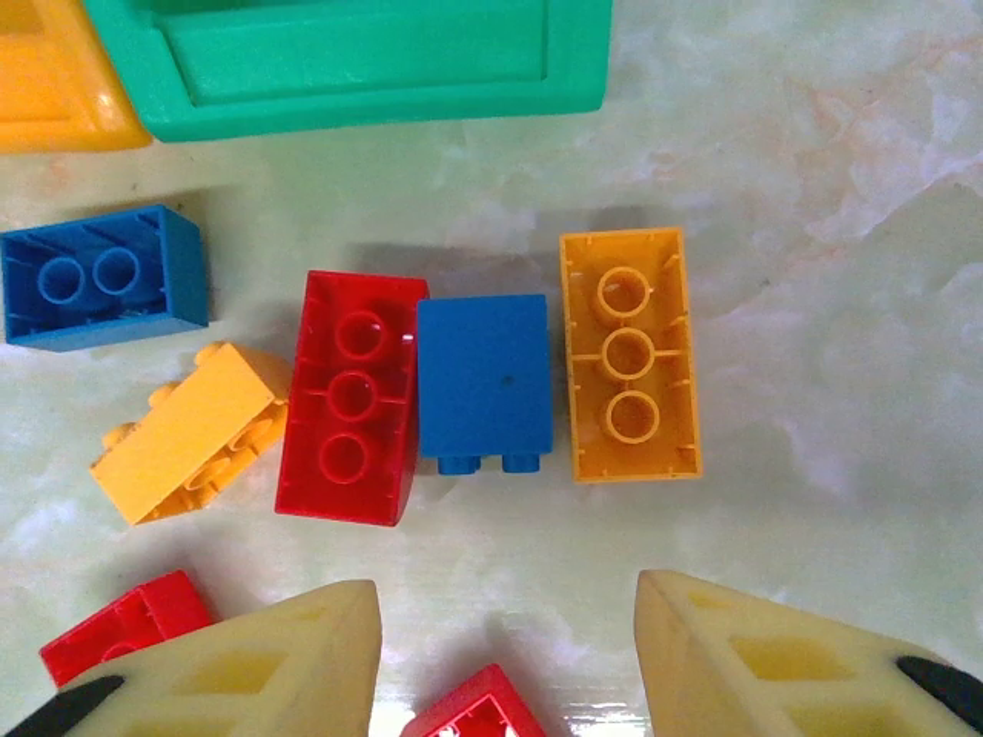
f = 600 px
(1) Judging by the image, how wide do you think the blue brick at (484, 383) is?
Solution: ~3.2cm
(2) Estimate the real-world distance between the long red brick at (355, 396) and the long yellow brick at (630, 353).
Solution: ~7.4cm
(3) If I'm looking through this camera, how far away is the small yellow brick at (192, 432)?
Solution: ~14.7cm
